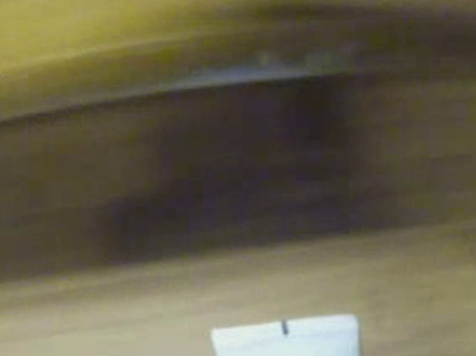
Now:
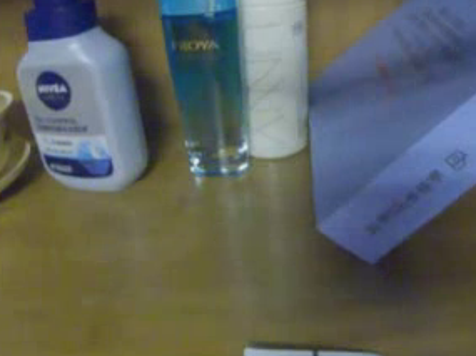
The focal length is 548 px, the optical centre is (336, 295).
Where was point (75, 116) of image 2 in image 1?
out of view
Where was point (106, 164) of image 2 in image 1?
out of view
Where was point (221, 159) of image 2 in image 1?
out of view
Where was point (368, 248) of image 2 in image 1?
out of view
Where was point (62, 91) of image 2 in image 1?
out of view
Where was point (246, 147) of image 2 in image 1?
out of view
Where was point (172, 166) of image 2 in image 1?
out of view
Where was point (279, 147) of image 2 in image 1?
out of view
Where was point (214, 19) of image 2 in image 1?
out of view
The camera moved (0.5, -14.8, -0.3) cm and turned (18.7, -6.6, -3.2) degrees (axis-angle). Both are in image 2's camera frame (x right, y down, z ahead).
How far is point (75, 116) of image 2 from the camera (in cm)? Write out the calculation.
Same point in image 1: out of view, so can't triangulate
Depth by eye ≈ 25.2 cm
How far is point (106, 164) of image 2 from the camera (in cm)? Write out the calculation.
Same point in image 1: out of view, so can't triangulate
Depth by eye ≈ 27.8 cm
